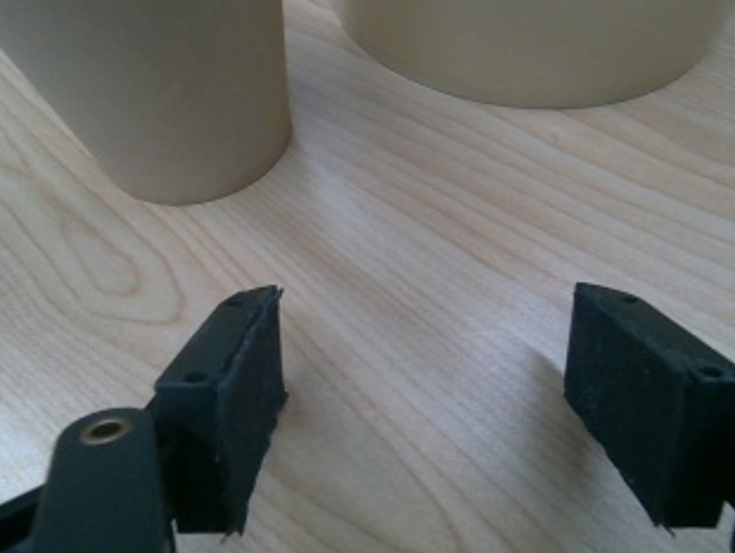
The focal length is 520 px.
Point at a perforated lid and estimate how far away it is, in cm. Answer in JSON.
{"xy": [532, 46], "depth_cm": 13.3}
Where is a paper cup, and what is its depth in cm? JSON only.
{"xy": [164, 96], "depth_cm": 10.3}
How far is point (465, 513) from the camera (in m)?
0.094
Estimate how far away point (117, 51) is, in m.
0.092
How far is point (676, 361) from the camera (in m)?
0.066
